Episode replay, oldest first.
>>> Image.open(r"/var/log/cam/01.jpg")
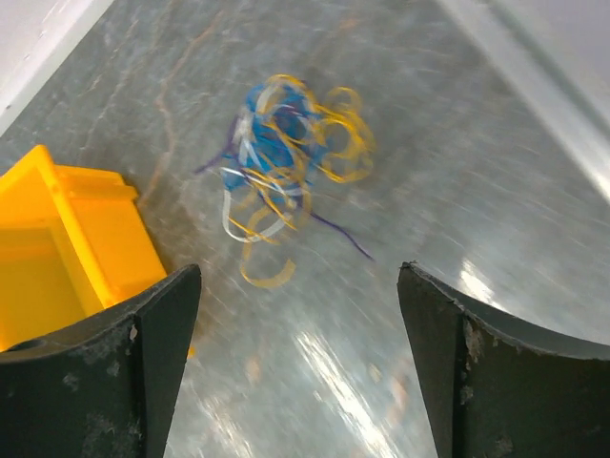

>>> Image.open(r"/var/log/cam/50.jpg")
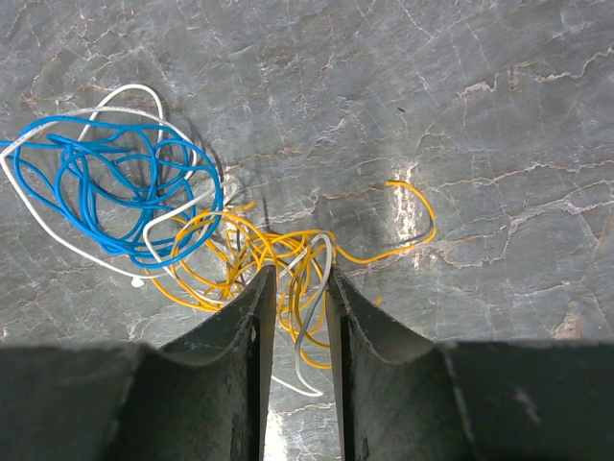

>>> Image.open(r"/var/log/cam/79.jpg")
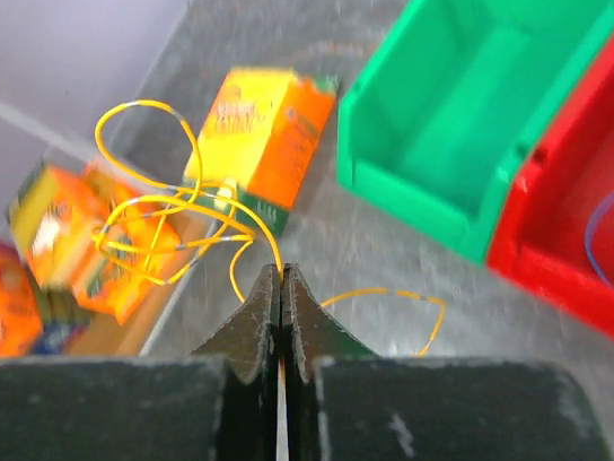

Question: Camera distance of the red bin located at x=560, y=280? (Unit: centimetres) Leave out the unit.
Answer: 23.5

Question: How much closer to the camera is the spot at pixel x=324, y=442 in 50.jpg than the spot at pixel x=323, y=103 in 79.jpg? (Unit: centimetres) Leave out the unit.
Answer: 16.7

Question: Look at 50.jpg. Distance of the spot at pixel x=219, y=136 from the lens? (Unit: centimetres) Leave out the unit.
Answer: 18.2

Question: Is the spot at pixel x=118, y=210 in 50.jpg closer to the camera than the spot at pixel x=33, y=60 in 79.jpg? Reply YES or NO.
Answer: YES

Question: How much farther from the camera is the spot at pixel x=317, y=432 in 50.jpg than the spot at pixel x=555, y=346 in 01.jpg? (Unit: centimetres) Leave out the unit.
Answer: 14.1

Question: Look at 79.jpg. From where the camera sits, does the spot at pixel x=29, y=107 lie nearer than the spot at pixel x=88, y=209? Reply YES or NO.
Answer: NO

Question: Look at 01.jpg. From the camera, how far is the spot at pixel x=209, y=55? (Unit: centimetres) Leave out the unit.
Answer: 30.2

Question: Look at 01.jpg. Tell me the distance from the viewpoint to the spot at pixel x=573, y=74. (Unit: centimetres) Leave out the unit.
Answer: 22.5

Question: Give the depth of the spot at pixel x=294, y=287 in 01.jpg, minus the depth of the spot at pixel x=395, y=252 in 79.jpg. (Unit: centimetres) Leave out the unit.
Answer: -4.4

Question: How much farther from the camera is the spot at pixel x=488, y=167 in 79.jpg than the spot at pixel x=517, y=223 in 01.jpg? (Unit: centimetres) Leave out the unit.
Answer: 7.4

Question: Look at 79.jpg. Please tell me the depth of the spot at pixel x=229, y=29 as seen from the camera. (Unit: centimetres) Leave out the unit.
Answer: 50.4

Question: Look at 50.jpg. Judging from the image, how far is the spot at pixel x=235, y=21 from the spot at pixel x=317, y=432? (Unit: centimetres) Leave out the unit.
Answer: 21.7

